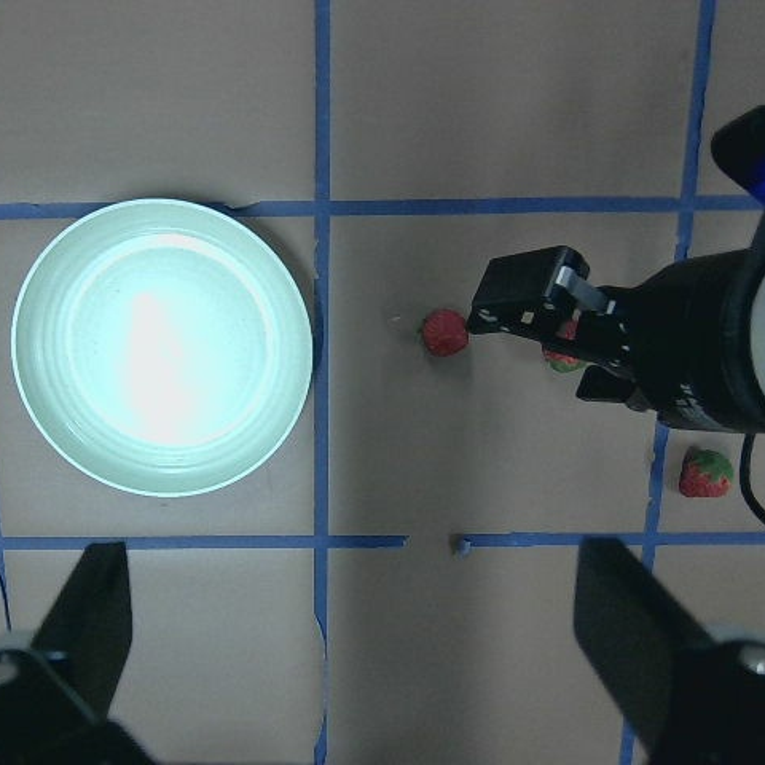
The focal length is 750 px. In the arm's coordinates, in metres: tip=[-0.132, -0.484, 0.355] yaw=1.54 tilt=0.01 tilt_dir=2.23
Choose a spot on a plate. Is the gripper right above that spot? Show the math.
Plate: pixel (163, 346)
Where the gripper would land: (322, 334)
Offset right in the image ≈ -0.107 m
Offset up in the image ≈ -0.005 m
Image right, in the arm's axes = (cos(yaw), sin(yaw)) = (cos(1.54), sin(1.54)) = (0.031, 1.000)
Image up, in the arm's axes = (-sin(yaw), cos(yaw)) = (-1.000, 0.031)
Move = offset right × image right + offset up × image up = -0.107 × (0.031, 1.000) + (-0.005) × (-1.000, 0.031) = (0.002, -0.107) m
Target = tip + move = (-0.132, -0.484) + (0.002, -0.107) = (-0.130, -0.591) m
Length of the move = √(0.002² + (-0.107)²) = 0.107 m
Lined up (within 0.02 m)? 0.107 ≥ 0.02, so no
